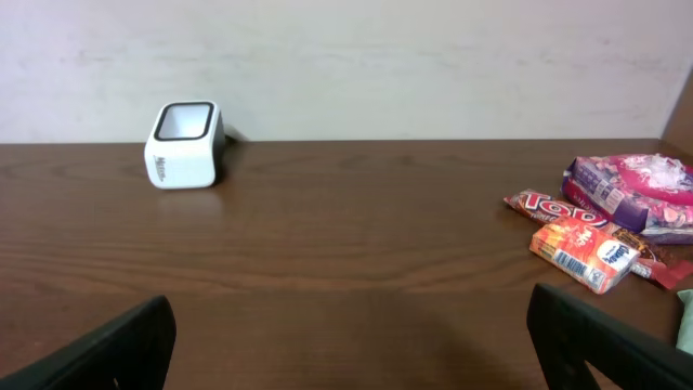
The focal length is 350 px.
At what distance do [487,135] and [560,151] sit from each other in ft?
0.380

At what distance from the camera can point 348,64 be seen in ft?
1.795

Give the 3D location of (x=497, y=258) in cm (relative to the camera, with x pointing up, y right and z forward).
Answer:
(-6.6, 15.7, 35.7)

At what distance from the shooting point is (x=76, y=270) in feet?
1.138

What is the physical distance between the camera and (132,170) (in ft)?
1.732

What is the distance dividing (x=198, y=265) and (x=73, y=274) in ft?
0.395

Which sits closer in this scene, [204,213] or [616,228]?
[616,228]

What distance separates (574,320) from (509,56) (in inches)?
22.17

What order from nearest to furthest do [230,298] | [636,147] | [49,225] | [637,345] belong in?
[637,345]
[230,298]
[49,225]
[636,147]

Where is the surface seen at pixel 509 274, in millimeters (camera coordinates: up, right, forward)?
(-78, 160, 338)

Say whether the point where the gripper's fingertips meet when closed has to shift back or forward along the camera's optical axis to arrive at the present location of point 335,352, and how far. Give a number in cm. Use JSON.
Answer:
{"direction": "forward", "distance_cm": 17.4}

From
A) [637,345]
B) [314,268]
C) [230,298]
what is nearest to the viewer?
[637,345]

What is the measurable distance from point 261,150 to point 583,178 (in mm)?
459

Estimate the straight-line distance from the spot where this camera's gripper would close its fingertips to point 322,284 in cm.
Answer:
24.0

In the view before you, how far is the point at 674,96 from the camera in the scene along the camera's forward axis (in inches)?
22.84

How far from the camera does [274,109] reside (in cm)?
58.4

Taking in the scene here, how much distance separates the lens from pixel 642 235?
0.351m

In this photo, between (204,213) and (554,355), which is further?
(204,213)

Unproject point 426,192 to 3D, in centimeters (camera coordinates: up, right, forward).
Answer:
(0.2, 11.0, 46.9)

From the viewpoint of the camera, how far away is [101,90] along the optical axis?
0.564 metres

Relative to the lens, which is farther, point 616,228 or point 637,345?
point 616,228

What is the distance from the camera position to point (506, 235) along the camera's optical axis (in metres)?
0.388

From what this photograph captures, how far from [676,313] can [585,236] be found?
8.7 cm

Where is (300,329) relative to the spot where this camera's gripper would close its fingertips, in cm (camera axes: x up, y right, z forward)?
(-7.7, -3.5, 19.2)

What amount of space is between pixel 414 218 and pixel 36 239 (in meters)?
0.427

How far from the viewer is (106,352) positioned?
0.069 meters

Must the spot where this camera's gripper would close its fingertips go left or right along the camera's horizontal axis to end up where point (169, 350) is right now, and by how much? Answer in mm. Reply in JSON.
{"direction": "left", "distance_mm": 46}
